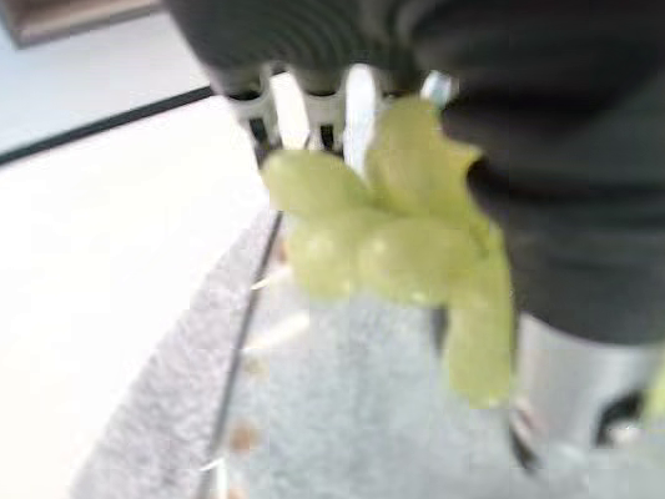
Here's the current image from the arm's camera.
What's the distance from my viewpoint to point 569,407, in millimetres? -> 67 millimetres
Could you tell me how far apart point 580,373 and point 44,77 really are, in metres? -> 1.227 metres
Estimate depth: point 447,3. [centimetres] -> 5.0 centimetres
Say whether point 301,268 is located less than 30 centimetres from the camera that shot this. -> yes
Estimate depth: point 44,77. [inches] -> 38.3 inches
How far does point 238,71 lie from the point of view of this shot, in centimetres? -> 10.2 centimetres
